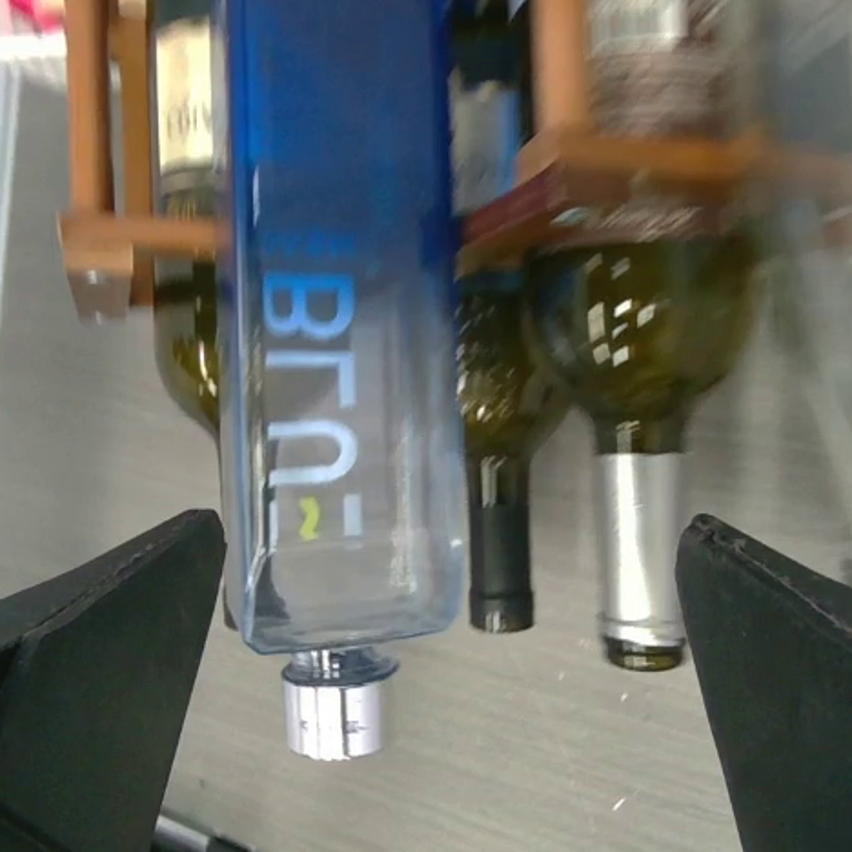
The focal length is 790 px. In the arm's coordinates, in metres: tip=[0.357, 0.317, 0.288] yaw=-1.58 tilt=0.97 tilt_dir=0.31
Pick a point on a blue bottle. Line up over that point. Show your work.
Blue bottle: pixel (341, 426)
Spot straight below the gripper: (594, 497)
Gap right in the picture ≈ -0.049 m
Gap up in the picture ≈ 0.021 m
Picture right, in the arm's axes = (cos(yaw), sin(yaw)) = (cos(-1.58), sin(-1.58)) = (-0.009, -1.000)
Picture up, in the arm's axes = (-sin(yaw), cos(yaw)) = (1.000, -0.009)
Move = gap right × picture right + gap up × picture up = -0.049 × (-0.009, -1.000) + 0.021 × (1.000, -0.009) = (0.021, 0.049) m
New position = tip + move = (0.357, 0.317) + (0.021, 0.049) = (0.378, 0.366) m
Length of the move = √(0.021² + 0.049²) = 0.053 m
Lined up already (within 0.02 m)? 0.053 ≥ 0.02, so no
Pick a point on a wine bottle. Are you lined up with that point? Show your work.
Wine bottle: pixel (641, 277)
Spot straight below the gripper: (594, 497)
Gap right in the picture ≈ 0.019 m
Gap up in the picture ≈ 0.064 m
Picture right, in the arm's axes = (cos(yaw), sin(yaw)) = (cos(-1.58), sin(-1.58)) = (-0.009, -1.000)
Picture up, in the arm's axes = (-sin(yaw), cos(yaw)) = (1.000, -0.009)
Move = gap right × picture right + gap up × picture up = 0.019 × (-0.009, -1.000) + 0.064 × (1.000, -0.009) = (0.064, -0.020) m
New position = tip + move = (0.357, 0.317) + (0.064, -0.020) = (0.421, 0.297) m
Length of the move = √(0.064² + (-0.020)²) = 0.067 m
Lined up (within 0.02 m)? 0.067 ≥ 0.02, so no
